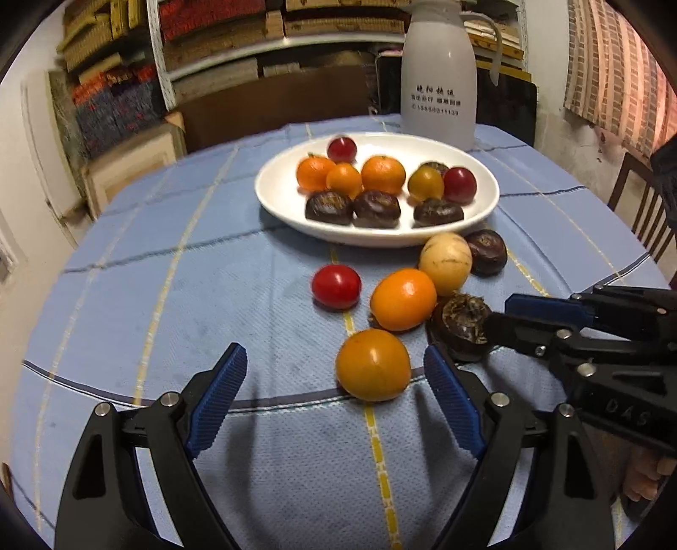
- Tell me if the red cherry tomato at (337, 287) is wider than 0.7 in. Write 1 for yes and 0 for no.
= 1
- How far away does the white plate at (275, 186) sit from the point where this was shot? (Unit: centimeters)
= 26.5
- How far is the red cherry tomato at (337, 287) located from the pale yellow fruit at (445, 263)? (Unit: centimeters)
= 6.8
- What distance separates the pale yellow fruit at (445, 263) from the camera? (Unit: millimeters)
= 148
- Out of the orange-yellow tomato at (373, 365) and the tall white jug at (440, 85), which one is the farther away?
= tall white jug
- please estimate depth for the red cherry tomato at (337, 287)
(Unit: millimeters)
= 159
